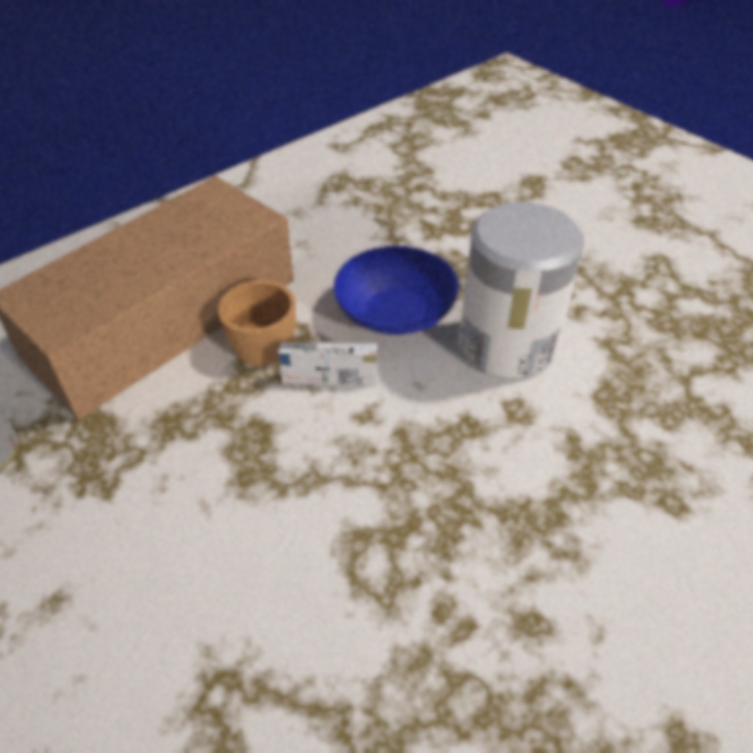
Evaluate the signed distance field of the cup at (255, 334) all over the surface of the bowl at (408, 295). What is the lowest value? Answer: 3.3 centimetres
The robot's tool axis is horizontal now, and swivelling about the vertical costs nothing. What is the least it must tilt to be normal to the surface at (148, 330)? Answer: 0 degrees
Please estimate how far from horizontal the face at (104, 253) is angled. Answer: 0 degrees
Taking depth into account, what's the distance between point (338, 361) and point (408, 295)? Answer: 11.5 centimetres
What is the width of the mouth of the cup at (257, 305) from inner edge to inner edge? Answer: 5.1 centimetres
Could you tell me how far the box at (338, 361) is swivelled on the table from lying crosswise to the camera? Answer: 2 degrees
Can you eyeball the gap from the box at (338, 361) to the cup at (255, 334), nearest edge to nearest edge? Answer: 0.8 centimetres
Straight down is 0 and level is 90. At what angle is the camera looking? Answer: 43 degrees
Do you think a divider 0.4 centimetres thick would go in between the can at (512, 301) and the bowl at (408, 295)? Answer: yes
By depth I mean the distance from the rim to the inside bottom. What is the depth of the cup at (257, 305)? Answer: 3.5 centimetres
